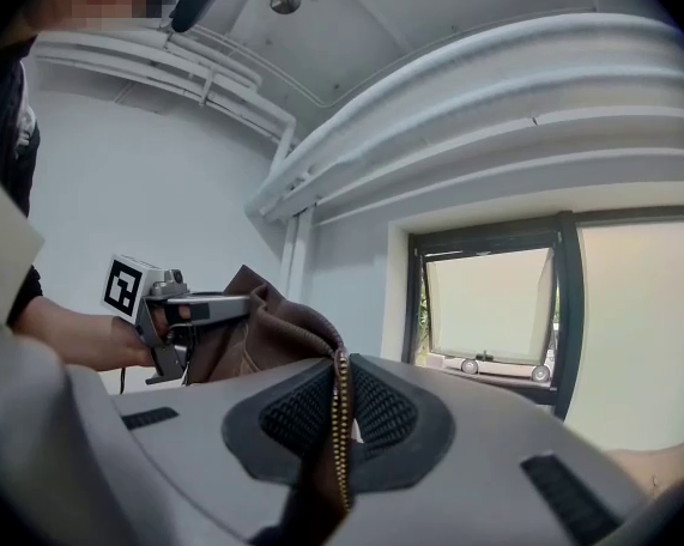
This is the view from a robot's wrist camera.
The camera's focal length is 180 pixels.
**At what distance from the camera does the surface at <361, 196> appear? I need it in metres.**
I'd say 1.250 m.

**How far away does the surface at <429, 115> sit from the point where this was shot? I need it in metres.**
0.532 m.

**what is distance of the surface at <496, 331> to the camera
I need it in metres.**
Its depth is about 0.962 m.

**Need depth of the surface at <389, 237> from the camera. I need it in metres.**
Estimated at 1.034 m.

**I want to know how far the surface at <382, 116> is from the camera. I need it in metres.**
Somewhere near 0.558 m.

**Could you figure out which of the surface at <229, 265> and the surface at <423, 248> is farther away?**
The surface at <229, 265> is further away.

